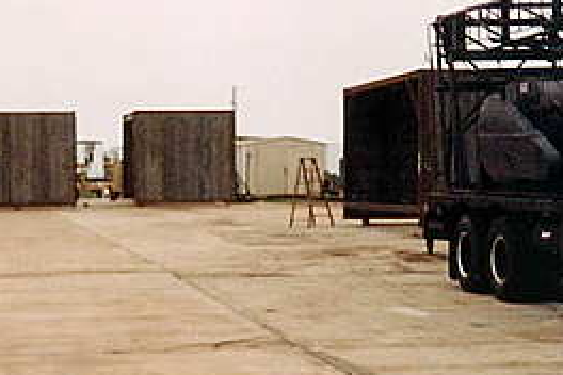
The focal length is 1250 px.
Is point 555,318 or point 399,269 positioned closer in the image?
point 555,318

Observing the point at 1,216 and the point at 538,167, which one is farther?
the point at 1,216

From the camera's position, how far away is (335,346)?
11.5 meters

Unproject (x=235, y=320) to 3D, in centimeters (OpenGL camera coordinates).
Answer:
(-49, -141, -1325)

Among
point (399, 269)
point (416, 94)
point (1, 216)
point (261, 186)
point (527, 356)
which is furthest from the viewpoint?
point (261, 186)

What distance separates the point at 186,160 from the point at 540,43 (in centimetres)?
3091

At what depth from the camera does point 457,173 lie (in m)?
17.4

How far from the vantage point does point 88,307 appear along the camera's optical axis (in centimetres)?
1435

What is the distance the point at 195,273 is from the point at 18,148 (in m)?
29.9

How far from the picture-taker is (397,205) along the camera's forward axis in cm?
2966

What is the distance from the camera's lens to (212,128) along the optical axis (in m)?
48.6

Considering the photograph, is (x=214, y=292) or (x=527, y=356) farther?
(x=214, y=292)

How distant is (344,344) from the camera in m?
11.7

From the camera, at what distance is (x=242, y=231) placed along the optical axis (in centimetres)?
3072

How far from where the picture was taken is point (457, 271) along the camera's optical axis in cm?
1682

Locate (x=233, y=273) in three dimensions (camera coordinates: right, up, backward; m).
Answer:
(-0.73, -1.30, -18.92)

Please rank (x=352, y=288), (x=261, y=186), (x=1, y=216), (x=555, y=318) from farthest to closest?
(x=261, y=186) > (x=1, y=216) > (x=352, y=288) > (x=555, y=318)

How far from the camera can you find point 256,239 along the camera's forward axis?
2721 centimetres

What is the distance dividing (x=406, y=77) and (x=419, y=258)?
7.80 meters

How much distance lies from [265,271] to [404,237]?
8824 mm

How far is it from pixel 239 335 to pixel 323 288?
4.78 metres

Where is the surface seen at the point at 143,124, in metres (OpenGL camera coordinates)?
(-5.27, 2.41, -47.74)

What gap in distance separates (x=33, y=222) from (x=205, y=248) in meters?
13.3
